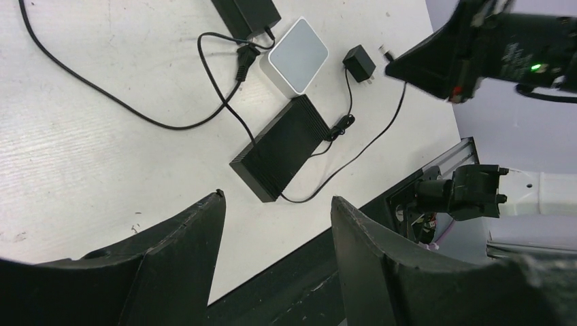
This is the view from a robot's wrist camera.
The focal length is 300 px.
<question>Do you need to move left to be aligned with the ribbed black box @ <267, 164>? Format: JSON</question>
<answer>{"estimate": true}</answer>
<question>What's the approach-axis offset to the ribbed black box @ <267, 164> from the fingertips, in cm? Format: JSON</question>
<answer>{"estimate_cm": 14}</answer>
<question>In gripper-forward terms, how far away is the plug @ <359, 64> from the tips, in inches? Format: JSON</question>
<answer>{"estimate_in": 14}</answer>
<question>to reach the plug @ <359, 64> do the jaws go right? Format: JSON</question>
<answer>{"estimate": true}</answer>
